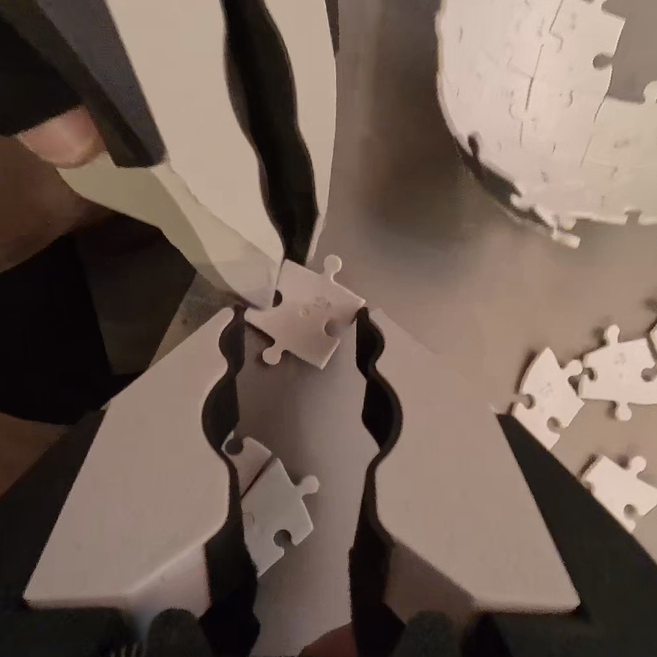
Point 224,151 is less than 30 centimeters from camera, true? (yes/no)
yes

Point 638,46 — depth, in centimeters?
22.0 centimeters

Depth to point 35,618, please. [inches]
2.2 inches

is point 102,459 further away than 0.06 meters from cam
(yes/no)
yes

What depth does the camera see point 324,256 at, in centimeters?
16.8 centimeters

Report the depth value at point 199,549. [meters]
0.065 meters

